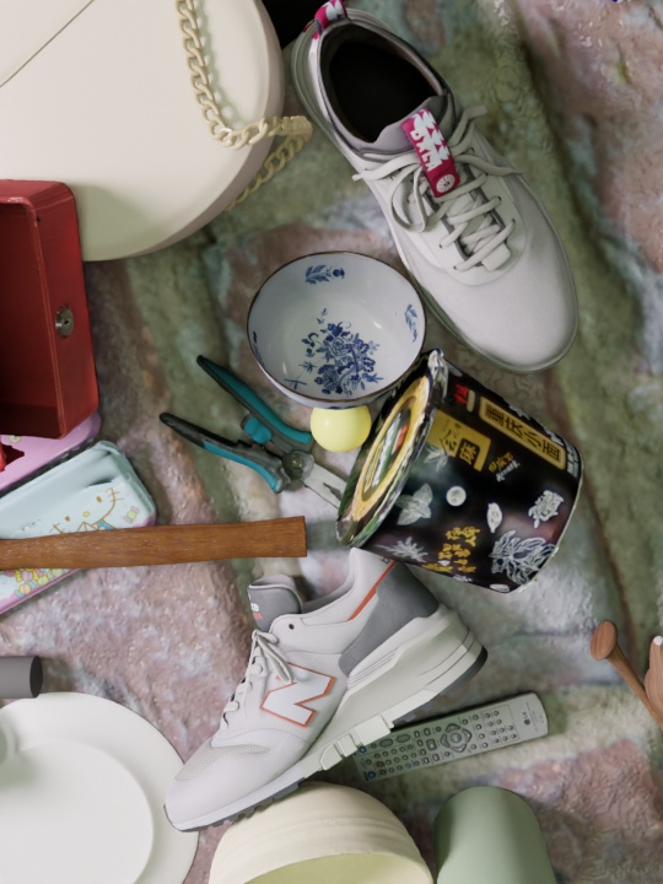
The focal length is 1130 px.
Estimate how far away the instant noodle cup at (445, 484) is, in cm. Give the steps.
Opposite edges: (367, 436), (567, 524)
Real size parallel to the image plane ≈ 13.5 cm
Size in the image = √((567 - 367)² + (524 - 436)²) = 219 px
Depth = focal length · real size / size in the image = 1130 · 13.5 / 219 = 69.7 cm
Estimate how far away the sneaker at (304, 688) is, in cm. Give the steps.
Opposite edges: (167, 819), (474, 635)
Real size parallel to the image plane ≈ 24.0 cm
Size in the image = √((474 - 167)² + (819 - 635)²) = 358 px
Depth = focal length · real size / size in the image = 1130 · 24.0 / 358 = 75.8 cm
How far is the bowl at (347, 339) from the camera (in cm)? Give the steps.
Opposite edges: (246, 329), (425, 329)
Real size parallel to the image plane ≈ 11.5 cm
Size in the image = 425 - 246 = 179 px
Depth = focal length · real size / size in the image = 1130 · 11.5 / 179 = 72.6 cm
